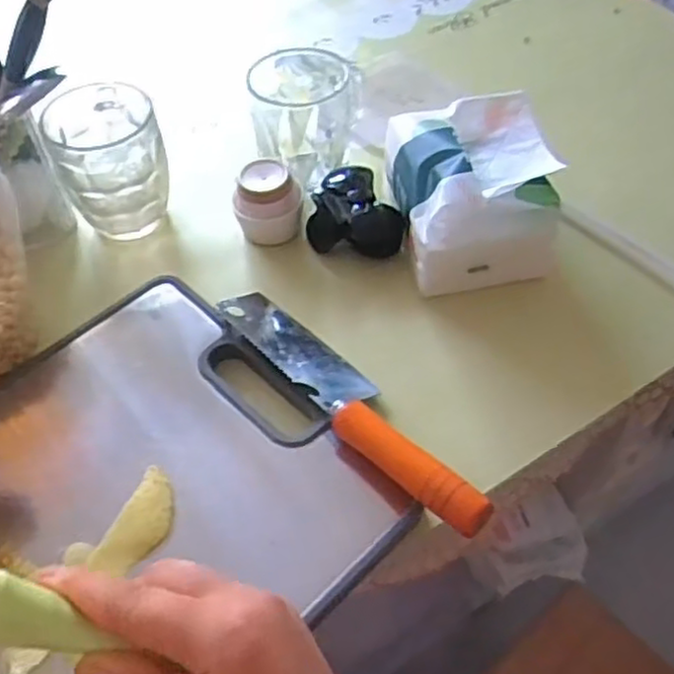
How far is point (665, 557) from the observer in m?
1.03

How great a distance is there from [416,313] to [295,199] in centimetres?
12.5

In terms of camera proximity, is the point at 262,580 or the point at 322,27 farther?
the point at 322,27

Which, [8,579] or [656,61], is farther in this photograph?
[656,61]

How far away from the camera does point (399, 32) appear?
2.333 feet

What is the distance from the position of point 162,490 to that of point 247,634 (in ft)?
0.43

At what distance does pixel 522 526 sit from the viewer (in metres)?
0.73

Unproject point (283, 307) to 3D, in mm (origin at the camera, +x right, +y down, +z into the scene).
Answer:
(-37, -21, 501)

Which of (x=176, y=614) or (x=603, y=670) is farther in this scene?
(x=603, y=670)

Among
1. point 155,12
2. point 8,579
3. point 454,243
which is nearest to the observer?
point 8,579

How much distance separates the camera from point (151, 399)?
0.62 meters

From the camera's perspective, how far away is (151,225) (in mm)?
553

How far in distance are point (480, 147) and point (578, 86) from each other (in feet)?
0.68

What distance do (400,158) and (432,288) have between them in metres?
0.10

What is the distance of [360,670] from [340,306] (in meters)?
0.42

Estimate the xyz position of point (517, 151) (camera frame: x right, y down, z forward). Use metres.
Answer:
(0.123, -0.126, 0.488)

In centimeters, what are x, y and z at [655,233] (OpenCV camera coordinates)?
(24.3, -7.9, 54.7)

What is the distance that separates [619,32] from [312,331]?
451 mm

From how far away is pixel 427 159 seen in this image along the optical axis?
48.1 centimetres

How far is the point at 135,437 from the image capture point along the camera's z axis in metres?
0.61

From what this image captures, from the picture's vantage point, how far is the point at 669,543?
1019 mm

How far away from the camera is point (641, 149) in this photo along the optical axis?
587 mm

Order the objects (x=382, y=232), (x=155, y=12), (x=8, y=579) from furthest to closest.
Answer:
(x=155, y=12) → (x=382, y=232) → (x=8, y=579)
